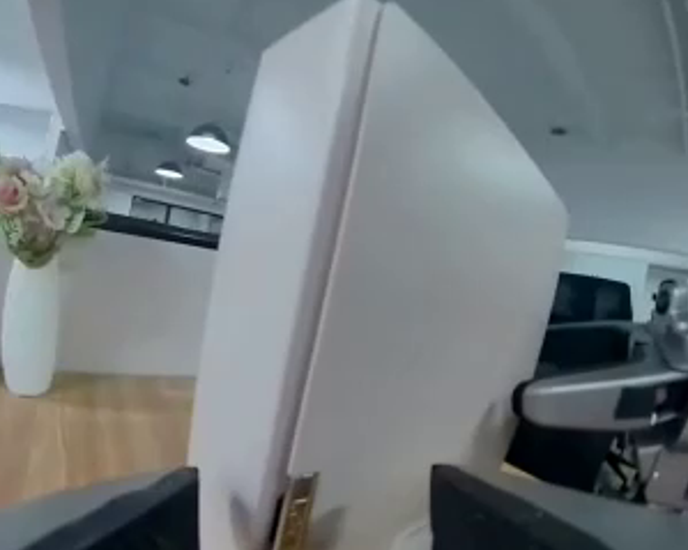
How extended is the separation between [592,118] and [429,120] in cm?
473.5

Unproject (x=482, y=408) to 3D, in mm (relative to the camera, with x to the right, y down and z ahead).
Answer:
(72, 68, 167)

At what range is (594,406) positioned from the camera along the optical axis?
0.508 feet

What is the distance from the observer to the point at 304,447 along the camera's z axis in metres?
0.091

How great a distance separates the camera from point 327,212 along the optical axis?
0.087 metres

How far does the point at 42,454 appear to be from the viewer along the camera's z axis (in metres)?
0.247

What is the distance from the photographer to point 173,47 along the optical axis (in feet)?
10.367

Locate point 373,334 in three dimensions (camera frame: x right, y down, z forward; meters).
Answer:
(0.009, 0.018, 0.103)

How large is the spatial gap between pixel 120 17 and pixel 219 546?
4092 millimetres

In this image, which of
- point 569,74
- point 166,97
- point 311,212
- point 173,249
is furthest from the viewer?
point 166,97

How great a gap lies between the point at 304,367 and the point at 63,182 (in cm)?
39.9

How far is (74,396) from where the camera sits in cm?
37.3

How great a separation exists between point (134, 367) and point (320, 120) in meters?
0.566

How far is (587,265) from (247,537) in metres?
5.925

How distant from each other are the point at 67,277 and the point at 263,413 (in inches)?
19.82

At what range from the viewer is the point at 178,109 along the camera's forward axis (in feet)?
14.234

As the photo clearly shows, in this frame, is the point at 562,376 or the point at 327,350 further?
the point at 562,376

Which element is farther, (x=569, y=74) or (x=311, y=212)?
(x=569, y=74)

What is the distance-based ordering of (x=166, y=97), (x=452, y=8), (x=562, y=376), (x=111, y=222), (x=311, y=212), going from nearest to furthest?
(x=311, y=212)
(x=562, y=376)
(x=111, y=222)
(x=452, y=8)
(x=166, y=97)

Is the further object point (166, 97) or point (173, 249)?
point (166, 97)

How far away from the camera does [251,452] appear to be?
9.2 centimetres

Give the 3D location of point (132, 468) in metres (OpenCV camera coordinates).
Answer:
(-0.213, 0.196, 0.283)

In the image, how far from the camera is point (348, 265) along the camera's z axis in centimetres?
9.2
